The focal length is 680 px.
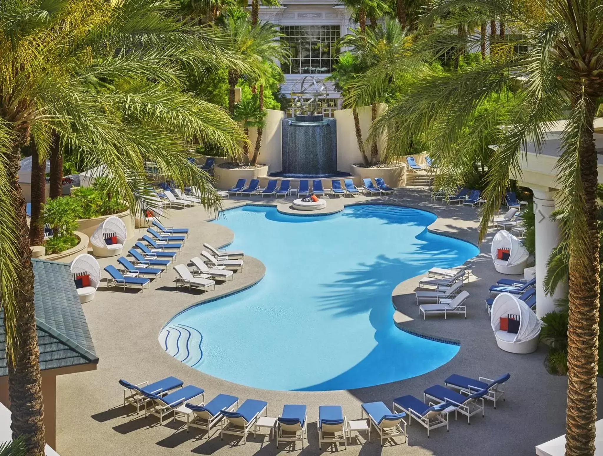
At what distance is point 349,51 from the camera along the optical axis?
35.4 m

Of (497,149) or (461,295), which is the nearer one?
(497,149)

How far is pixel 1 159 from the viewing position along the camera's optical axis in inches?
259

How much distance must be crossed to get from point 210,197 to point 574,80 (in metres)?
4.40

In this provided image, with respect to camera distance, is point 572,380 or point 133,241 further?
point 133,241

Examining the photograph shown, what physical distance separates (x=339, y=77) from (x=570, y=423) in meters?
27.7

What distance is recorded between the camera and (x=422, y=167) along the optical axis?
33.0 metres

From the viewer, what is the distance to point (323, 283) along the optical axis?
19.0 meters

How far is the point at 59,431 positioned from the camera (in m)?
10.4

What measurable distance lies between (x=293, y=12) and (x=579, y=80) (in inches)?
2016

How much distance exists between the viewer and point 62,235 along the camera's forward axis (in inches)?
749

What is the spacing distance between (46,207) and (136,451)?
10369mm

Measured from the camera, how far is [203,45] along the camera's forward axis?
28.4ft

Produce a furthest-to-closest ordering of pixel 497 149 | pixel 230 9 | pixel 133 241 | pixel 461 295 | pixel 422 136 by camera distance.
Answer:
1. pixel 230 9
2. pixel 133 241
3. pixel 461 295
4. pixel 422 136
5. pixel 497 149

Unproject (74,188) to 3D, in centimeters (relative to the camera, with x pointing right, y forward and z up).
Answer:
(-783, 2339, 136)

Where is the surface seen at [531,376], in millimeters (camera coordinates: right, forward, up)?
(4105, 12086, -2659)

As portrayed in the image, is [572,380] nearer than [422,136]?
Yes

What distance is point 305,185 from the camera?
3000 centimetres

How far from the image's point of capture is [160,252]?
20125 millimetres

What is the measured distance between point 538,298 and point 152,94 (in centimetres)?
917

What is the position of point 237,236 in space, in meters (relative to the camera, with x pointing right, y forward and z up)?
(-2.28, 24.25, -0.29)

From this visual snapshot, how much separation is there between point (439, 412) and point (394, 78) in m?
5.20

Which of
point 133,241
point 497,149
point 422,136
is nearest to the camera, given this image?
point 497,149
